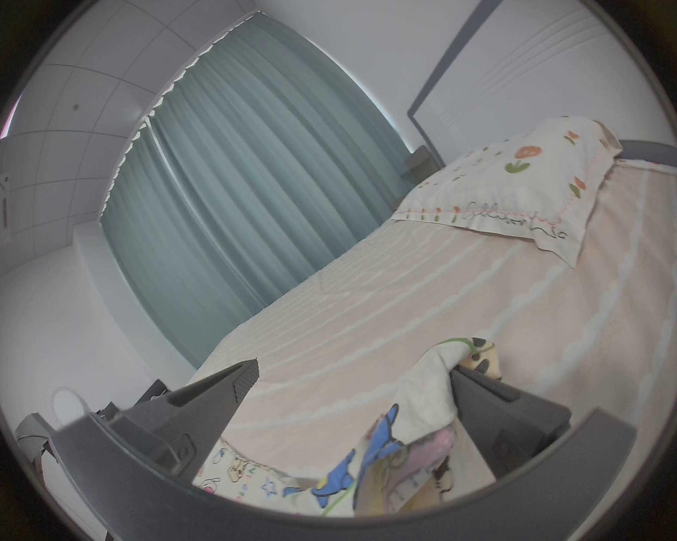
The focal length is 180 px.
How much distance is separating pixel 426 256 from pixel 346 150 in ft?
3.781

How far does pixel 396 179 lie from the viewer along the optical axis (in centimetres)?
123.5

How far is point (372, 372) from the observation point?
204mm

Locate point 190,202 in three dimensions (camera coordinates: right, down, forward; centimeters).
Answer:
(-126.0, -58.4, 123.7)

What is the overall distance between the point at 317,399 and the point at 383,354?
10.9cm

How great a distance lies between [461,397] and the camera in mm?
60

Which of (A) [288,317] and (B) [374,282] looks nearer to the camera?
(B) [374,282]

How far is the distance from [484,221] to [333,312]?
365mm

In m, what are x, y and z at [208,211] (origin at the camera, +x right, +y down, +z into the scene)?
(-1.070, -0.486, 1.273)

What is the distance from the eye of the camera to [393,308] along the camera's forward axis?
0.291 meters

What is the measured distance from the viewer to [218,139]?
3.576 ft

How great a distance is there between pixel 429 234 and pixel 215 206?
153.9cm

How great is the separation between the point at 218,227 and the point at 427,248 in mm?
1537

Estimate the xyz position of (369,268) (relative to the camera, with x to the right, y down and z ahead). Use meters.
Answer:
(0.090, -0.007, 0.534)

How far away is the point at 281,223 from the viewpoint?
1292 mm

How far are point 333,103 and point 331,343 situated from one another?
4.978 ft

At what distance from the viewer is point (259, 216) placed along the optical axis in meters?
1.279

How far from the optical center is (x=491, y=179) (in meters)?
0.221

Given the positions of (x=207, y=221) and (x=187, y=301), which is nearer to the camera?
(x=207, y=221)

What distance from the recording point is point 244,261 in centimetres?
138.8

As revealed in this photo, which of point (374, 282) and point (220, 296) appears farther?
point (220, 296)

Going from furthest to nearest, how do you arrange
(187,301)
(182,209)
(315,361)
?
1. (187,301)
2. (182,209)
3. (315,361)

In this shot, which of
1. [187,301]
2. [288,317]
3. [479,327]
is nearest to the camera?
[479,327]
